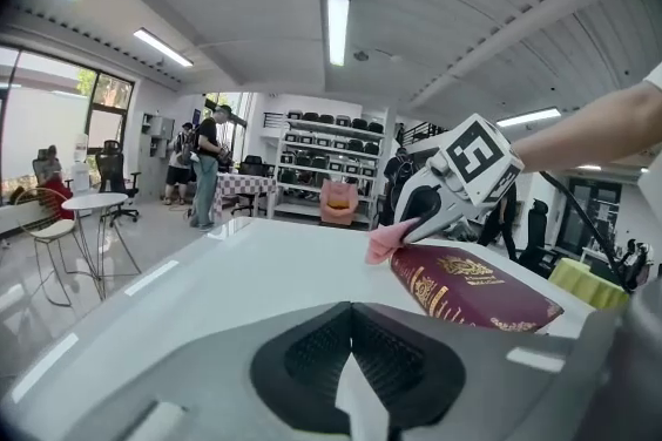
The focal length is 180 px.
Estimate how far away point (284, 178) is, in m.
3.433
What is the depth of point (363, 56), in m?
1.833
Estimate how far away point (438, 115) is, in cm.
370.9
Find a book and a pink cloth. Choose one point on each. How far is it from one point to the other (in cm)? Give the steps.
Book: at (458, 286), depth ≈ 18.0 cm
Pink cloth: at (387, 237), depth ≈ 27.2 cm
Offset across the image ≈ 8.3 cm
Depth offset = 27.2 - 18.0 = 9.2 cm
Total distance = √(offset across the image² + depth offset²) = √(8.3² + 9.2²) = 12.4 cm
